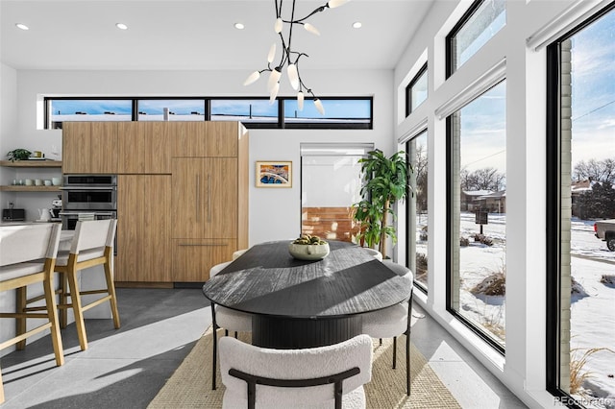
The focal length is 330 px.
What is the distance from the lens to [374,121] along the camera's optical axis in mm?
5078

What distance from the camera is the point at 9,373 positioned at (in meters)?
2.19

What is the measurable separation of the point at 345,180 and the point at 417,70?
1894mm

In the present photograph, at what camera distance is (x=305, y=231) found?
5.27m

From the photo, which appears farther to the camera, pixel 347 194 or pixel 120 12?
pixel 347 194

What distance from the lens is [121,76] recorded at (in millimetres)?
5086

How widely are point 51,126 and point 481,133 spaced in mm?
6195

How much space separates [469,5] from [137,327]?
4.19 m

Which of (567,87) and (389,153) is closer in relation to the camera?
(567,87)

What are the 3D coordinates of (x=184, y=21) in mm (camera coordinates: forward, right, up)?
(3719, -1412, 2093)

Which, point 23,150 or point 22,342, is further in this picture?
point 23,150

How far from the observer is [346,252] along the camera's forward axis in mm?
2564

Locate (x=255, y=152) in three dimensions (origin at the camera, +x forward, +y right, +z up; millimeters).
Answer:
(5121, -825, 825)

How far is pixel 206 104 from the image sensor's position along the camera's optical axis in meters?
5.21

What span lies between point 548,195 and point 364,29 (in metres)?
2.93

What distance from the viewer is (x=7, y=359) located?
2.40 metres

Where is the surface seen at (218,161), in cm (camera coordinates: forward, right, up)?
(442, -121, 58)

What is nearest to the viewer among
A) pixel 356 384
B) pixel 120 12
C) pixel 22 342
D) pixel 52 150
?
pixel 356 384

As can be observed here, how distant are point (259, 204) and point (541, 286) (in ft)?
12.7

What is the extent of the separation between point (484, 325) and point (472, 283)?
0.36 metres

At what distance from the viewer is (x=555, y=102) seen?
1.87m

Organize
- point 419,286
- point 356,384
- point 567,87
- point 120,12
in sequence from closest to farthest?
1. point 356,384
2. point 567,87
3. point 120,12
4. point 419,286

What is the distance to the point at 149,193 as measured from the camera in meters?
4.43
